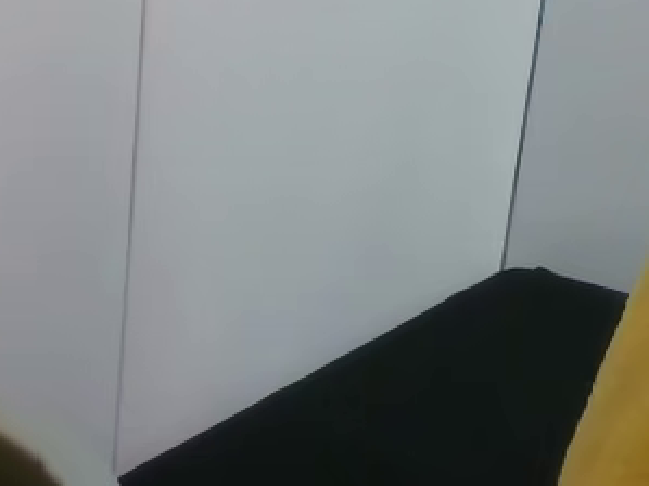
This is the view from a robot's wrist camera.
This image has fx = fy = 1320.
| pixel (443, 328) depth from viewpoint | 79.8 cm |
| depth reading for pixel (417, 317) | 81.2 cm |
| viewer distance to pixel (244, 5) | 61.8 cm |
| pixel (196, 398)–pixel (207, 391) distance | 0.8 cm |
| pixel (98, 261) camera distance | 58.0 cm |
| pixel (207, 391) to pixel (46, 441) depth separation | 42.3 cm |
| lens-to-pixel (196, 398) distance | 66.2 cm |
